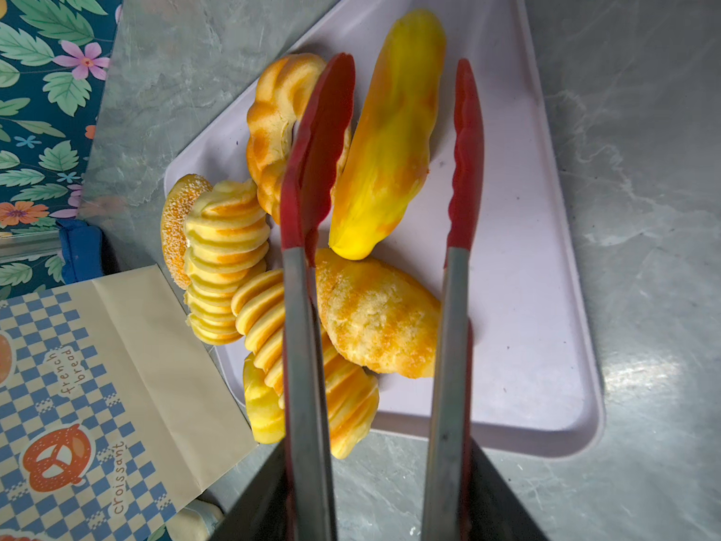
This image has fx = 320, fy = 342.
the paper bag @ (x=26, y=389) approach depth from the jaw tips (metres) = 0.167
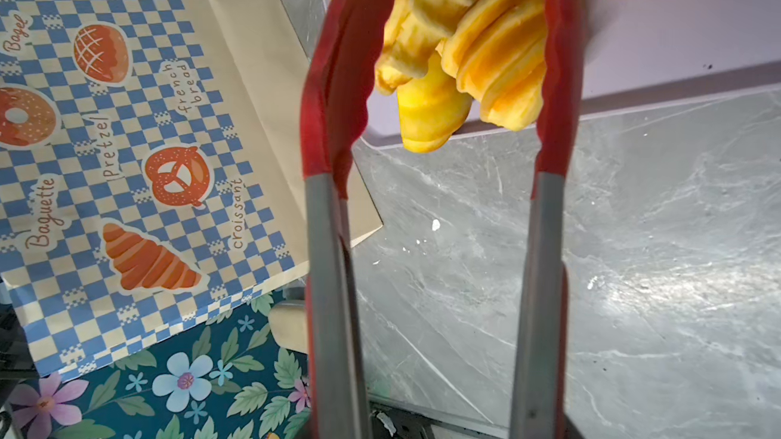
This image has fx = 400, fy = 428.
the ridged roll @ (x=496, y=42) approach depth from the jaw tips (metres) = 0.152
